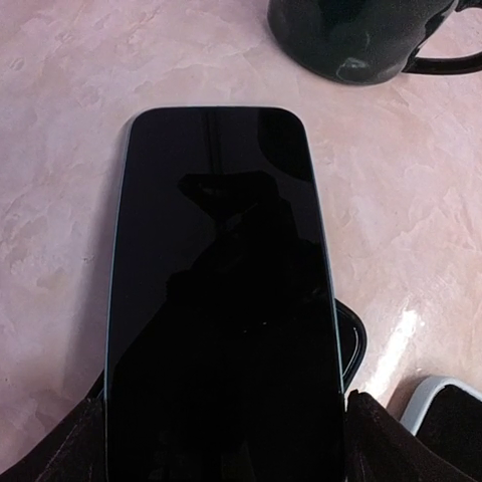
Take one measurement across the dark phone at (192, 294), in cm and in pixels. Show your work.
True size ≈ 7.0 cm
Opposite edges: (111, 294), (331, 294)
Size in the image = 331 - 111 = 220 px
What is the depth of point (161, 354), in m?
0.101
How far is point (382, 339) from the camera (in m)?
0.132
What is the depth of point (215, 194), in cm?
12.2
